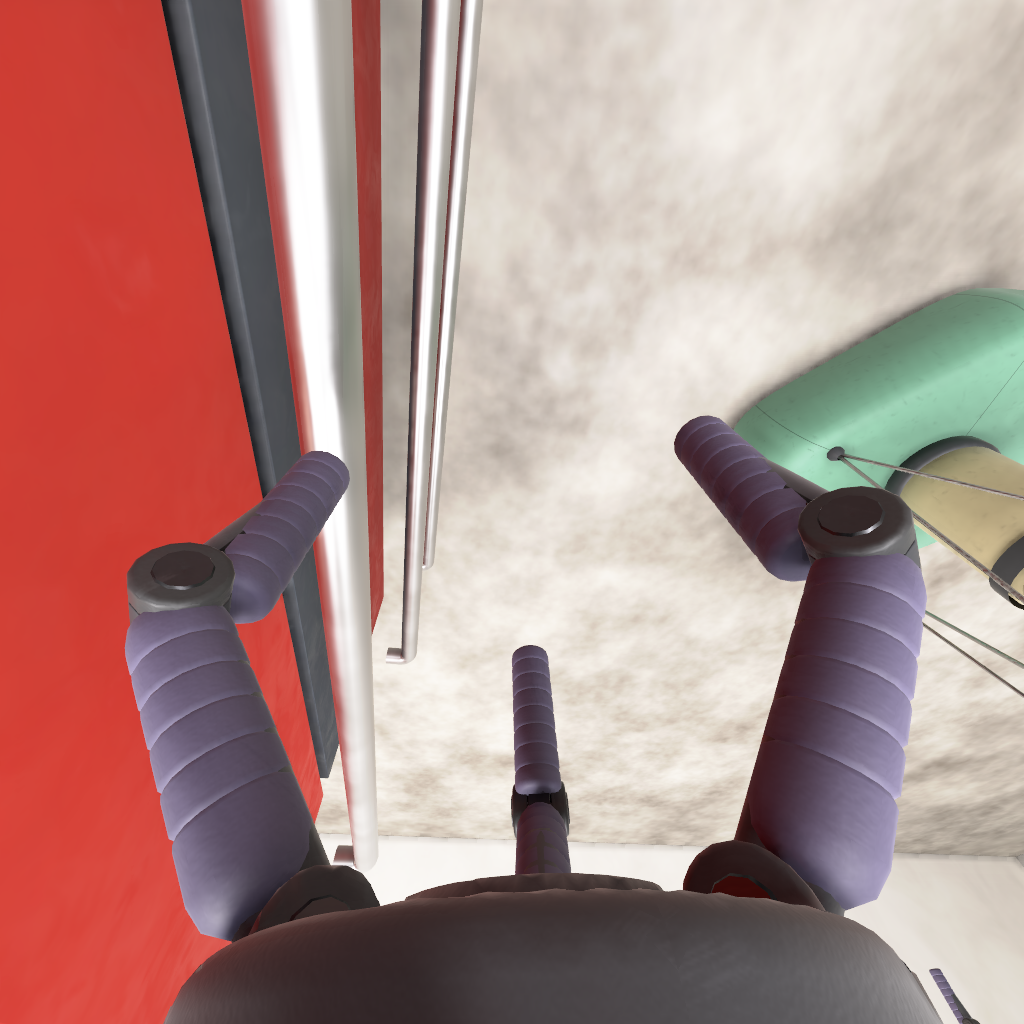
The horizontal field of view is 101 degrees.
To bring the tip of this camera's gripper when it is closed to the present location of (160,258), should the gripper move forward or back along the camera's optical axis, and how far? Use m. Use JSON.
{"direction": "forward", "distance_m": 0.053}

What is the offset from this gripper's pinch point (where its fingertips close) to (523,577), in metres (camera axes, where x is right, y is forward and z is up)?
(0.031, 1.059, -0.178)

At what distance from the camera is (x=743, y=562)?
3.855ft

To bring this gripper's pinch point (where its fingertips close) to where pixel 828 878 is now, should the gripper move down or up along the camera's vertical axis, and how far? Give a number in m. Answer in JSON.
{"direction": "down", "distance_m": 0.030}

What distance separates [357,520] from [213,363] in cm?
14.8

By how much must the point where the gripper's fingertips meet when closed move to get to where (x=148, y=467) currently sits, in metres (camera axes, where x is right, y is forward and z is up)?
(-0.168, 0.062, 0.028)

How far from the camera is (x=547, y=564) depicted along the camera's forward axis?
45.75 inches

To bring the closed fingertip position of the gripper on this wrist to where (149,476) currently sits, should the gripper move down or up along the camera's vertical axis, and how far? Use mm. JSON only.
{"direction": "up", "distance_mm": 24}

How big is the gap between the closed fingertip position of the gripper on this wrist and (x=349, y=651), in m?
0.125

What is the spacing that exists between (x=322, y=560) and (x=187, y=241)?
168 mm

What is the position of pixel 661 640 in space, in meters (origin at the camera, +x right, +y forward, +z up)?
(0.489, 1.369, -0.420)

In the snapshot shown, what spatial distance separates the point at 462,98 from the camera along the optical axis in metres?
0.394

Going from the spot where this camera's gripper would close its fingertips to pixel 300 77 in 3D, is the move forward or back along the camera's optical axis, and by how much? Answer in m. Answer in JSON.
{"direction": "back", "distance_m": 0.040}

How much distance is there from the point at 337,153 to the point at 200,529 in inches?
8.38

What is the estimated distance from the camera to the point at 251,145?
237 millimetres

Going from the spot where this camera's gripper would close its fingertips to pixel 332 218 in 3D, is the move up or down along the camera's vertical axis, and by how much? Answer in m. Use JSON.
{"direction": "up", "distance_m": 0.082}

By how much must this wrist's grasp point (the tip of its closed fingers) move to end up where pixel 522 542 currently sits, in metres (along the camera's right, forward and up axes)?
(0.026, 0.984, -0.073)

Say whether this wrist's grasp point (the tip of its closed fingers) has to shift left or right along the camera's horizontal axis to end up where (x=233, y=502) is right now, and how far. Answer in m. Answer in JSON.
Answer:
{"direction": "left", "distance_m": 0.179}

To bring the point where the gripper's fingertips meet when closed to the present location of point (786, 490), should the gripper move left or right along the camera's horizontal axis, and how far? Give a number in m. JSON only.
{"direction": "right", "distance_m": 0.048}

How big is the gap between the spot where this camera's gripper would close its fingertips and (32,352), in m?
0.168
